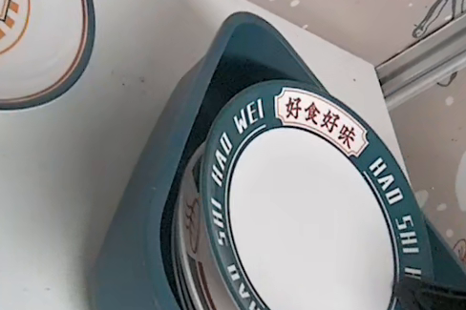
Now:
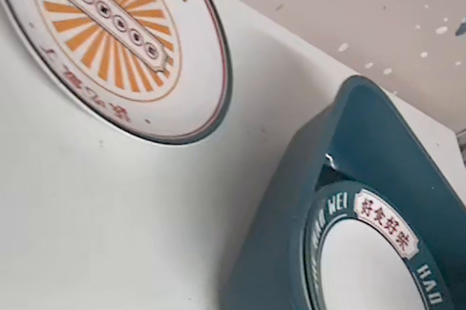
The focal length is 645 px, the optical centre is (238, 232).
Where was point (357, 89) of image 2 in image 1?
[242, 27]
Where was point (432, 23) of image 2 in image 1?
out of view
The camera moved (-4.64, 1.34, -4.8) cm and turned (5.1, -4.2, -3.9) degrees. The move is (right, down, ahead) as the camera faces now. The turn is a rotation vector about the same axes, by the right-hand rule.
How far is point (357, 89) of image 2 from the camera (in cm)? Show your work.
Same point in image 1: (242, 27)
Lens distortion: small, but non-square pixels can throw off triangulation
Depth by eye ≈ 47.6 cm
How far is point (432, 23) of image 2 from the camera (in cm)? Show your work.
Same point in image 1: out of view, so can't triangulate
Depth by eye ≈ 64.2 cm
